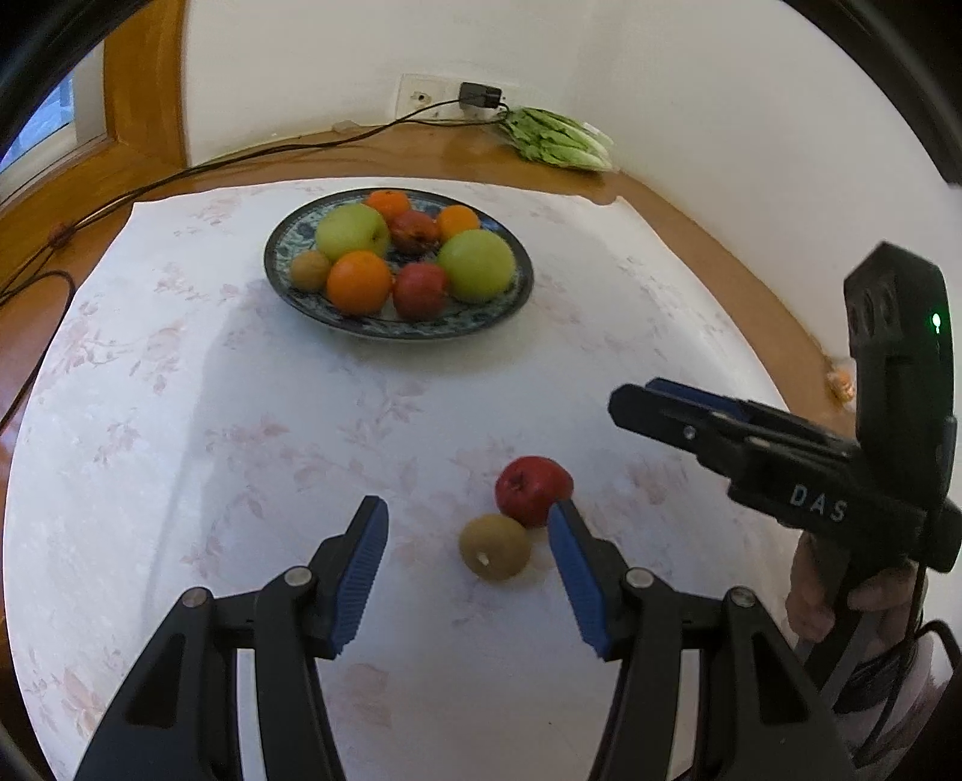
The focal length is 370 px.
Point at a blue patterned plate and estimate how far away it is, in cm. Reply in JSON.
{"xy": [282, 279], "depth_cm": 18.3}
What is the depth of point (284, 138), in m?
0.366
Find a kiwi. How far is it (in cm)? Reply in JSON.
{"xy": [493, 547], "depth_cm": 12.5}
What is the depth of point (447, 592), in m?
0.134
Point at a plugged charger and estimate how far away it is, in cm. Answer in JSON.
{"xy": [479, 95], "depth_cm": 43.7}
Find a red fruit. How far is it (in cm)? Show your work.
Location: (533, 490)
Opposite edges: (506, 516), (555, 462)
Span in the image = sqrt((555 - 506)^2 + (516 - 462)^2) = 73 px
Physical span ≈ 2.9 cm
Distance from the camera = focal length * physical span / span in the image = 370 * 2.9 / 73 = 14.7 cm
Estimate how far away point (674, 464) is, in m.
0.197
